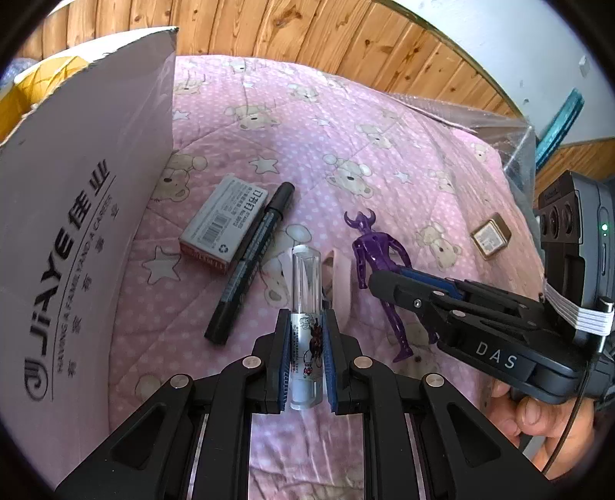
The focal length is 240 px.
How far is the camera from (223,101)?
0.24 metres

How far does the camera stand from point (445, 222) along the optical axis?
257 millimetres

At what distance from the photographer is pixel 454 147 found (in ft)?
1.41

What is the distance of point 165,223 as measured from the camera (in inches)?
5.95

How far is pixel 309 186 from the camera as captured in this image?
0.21 metres

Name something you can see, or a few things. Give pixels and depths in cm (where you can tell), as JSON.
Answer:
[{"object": "small gold-edged card", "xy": [491, 236], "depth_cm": 24.8}, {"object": "black marker", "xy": [253, 262], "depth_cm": 14.8}, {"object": "clear glue stick tube", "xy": [305, 292]}, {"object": "quilt", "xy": [326, 127], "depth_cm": 27.2}, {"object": "cardboard box", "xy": [76, 215]}]

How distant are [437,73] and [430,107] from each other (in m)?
0.10

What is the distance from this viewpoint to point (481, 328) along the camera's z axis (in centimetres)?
7.5

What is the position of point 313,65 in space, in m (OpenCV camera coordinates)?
(0.019, -0.398, 0.381)

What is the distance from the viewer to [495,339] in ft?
0.22

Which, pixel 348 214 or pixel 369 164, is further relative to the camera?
pixel 369 164

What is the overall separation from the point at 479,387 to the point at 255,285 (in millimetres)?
239

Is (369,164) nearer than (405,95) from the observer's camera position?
Yes

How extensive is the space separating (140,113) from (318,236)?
15.6 cm

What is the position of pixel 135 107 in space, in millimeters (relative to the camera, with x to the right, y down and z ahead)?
(-91, -80, 85)

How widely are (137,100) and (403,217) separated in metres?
0.25

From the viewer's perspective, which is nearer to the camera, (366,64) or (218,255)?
(218,255)

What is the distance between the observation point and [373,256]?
0.17 m
